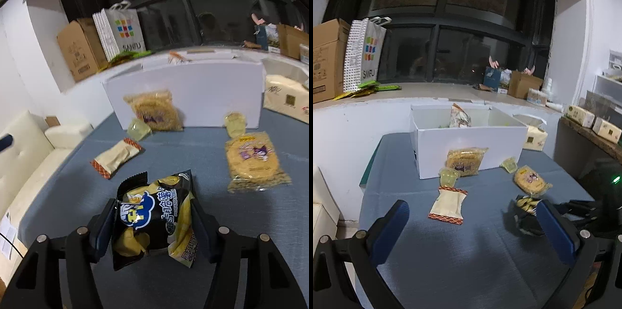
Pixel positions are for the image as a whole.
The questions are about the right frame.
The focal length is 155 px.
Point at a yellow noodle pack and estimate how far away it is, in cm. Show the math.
Position in the image: (465, 160)
Edges: (445, 164), (482, 160)
Size in pixels = √((482 - 445)² + (164 - 160)²) = 37 px
Physical size ≈ 8.1 cm
Distance from the camera = focal length · physical size / size in pixels = 155 · 8.1 / 37 = 33.9 cm
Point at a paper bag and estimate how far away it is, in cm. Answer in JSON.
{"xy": [363, 52], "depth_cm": 48.8}
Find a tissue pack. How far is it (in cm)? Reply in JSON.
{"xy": [535, 139], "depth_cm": 52.9}
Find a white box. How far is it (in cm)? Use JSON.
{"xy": [469, 138], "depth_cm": 32.9}
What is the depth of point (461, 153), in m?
0.316
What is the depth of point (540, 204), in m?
0.103
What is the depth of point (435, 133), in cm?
29.0
